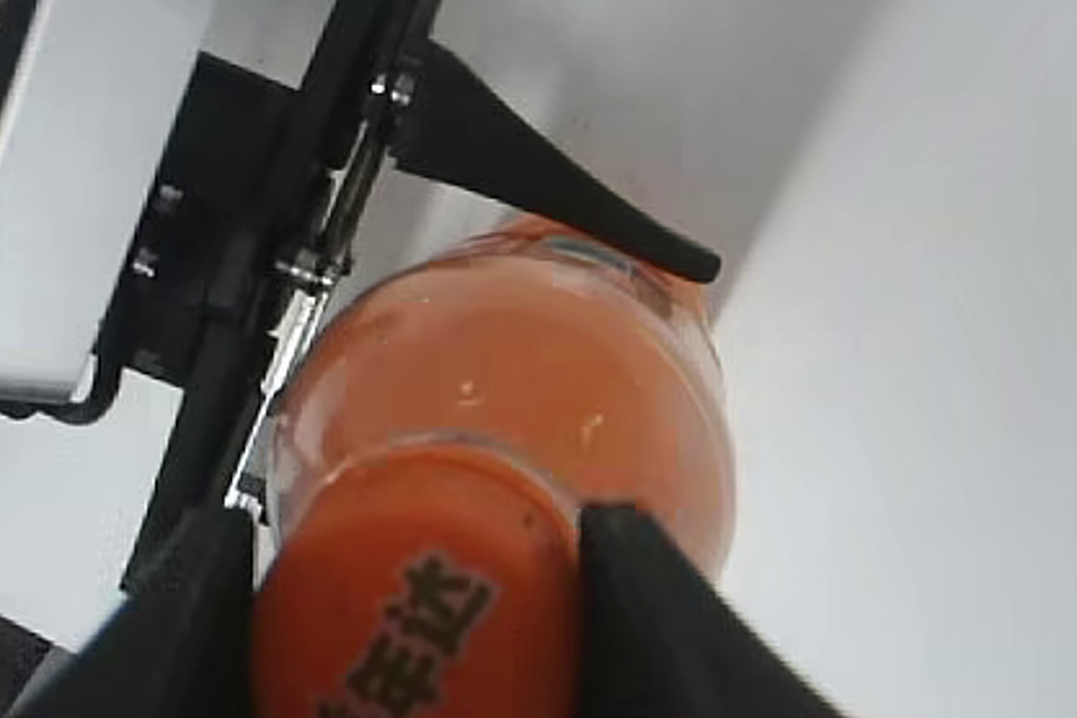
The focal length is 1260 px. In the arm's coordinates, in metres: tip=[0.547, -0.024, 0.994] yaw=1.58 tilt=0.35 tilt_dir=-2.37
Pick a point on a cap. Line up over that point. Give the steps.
Cap: at (406, 667)
Going straight down, the gripper lands at: (421, 606)
Gap right in the image ≈ 0.003 m
Gap up in the image ≈ 0.003 m
Image right, in the arm's axes = (cos(yaw), sin(yaw)) = (cos(1.58), sin(1.58)) = (-0.009, 1.000)
Image up, in the arm's axes = (-sin(yaw), cos(yaw)) = (-1.000, -0.009)
Move = gap right * image right + gap up * image up = 0.003 * (-0.009, 1.000) + 0.003 * (-1.000, -0.009) = (-0.003, 0.003) m
Target = tip + move = (0.547, -0.024) + (-0.003, 0.003) = (0.544, -0.021) m
Distance to move = sqrt((-0.003)^2 + 0.003^2) = 0.004 m
Lined up before the move (within 0.02 m)? 0.004 < 0.02, so yes
